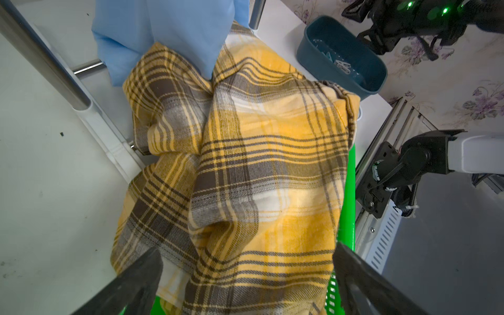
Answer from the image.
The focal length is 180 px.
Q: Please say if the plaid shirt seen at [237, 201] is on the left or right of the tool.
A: left
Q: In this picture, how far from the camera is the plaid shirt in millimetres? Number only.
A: 159
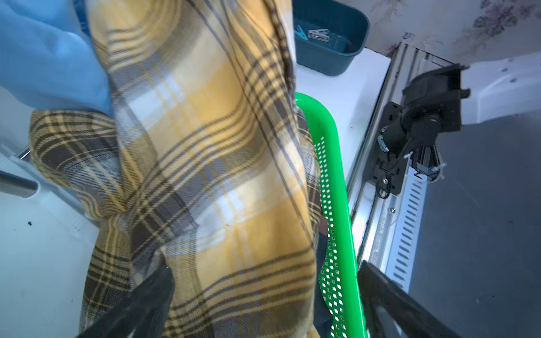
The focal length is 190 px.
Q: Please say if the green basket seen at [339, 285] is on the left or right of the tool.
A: right
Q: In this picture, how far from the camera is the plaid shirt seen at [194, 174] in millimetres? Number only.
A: 135
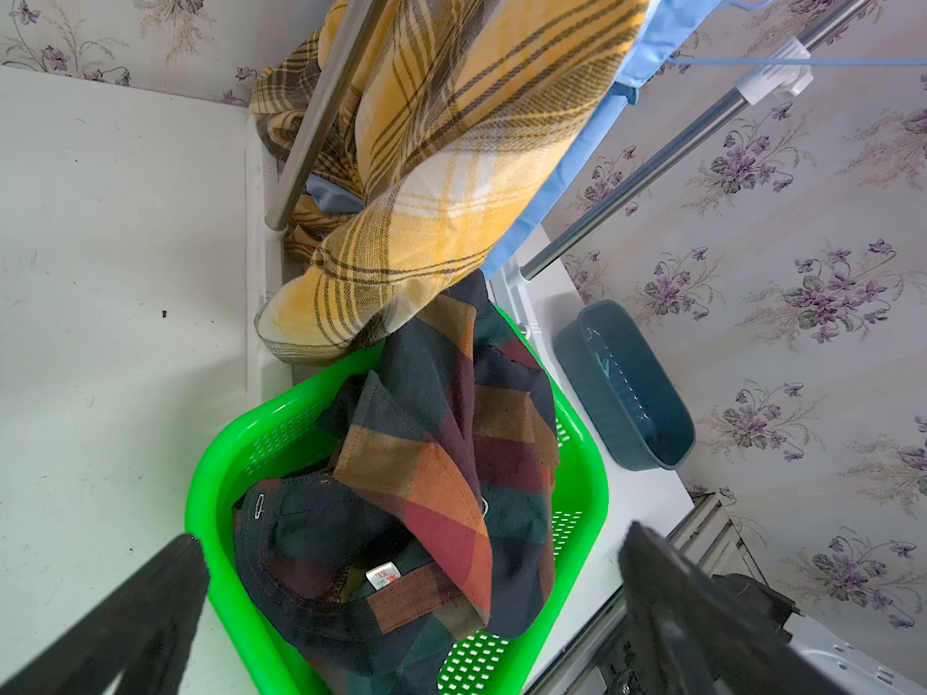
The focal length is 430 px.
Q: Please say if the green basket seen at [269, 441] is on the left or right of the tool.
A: left
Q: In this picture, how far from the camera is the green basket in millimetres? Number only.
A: 331
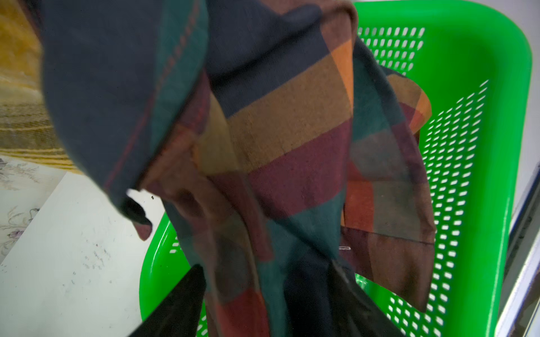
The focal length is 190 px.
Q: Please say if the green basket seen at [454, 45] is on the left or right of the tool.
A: right
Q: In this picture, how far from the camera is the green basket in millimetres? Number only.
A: 178
